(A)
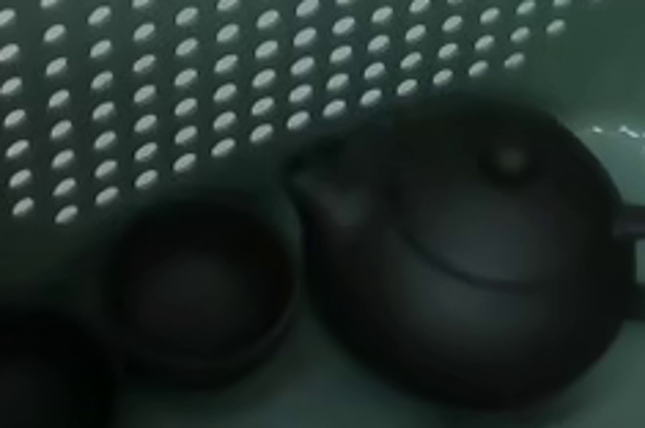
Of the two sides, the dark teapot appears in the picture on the right.
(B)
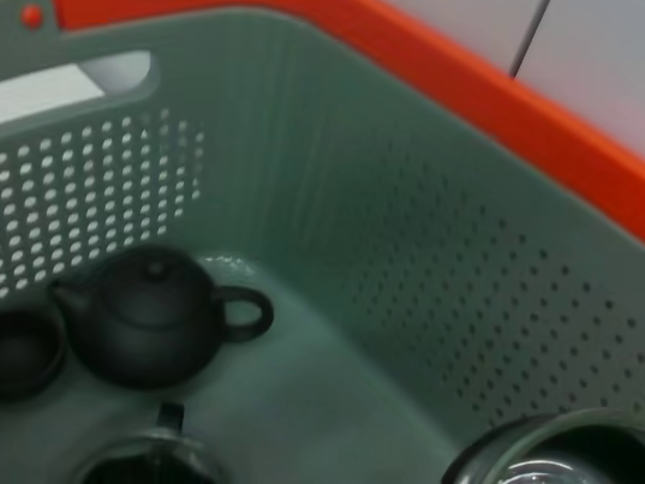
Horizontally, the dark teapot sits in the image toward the left.
